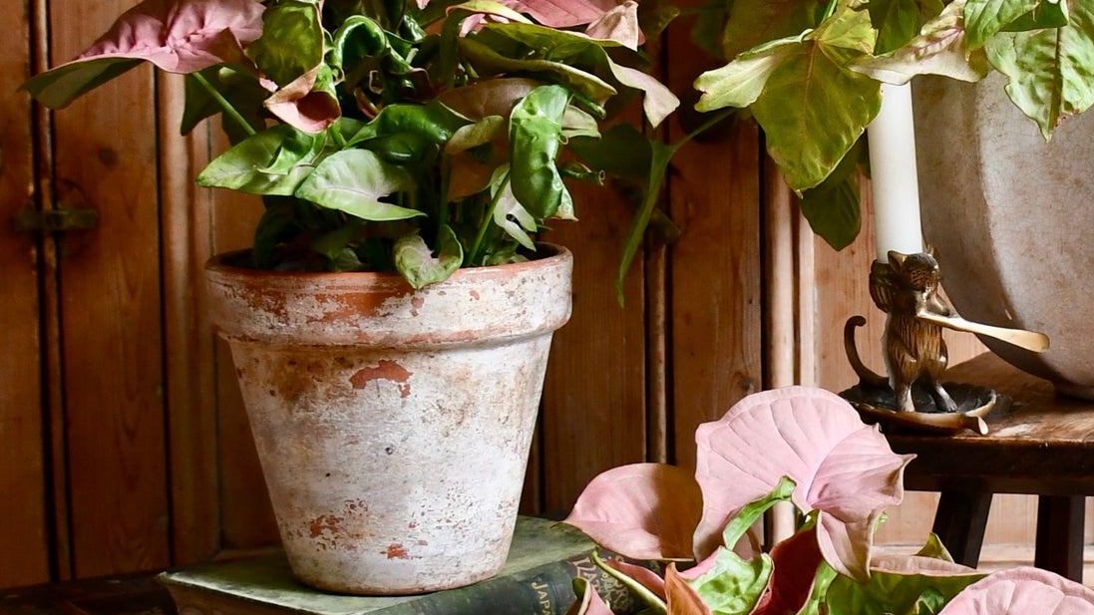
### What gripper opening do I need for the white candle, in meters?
0.02

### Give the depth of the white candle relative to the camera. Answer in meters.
1.55

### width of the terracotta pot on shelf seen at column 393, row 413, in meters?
0.14

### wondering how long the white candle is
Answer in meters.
0.09

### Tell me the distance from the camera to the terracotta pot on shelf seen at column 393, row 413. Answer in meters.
1.28

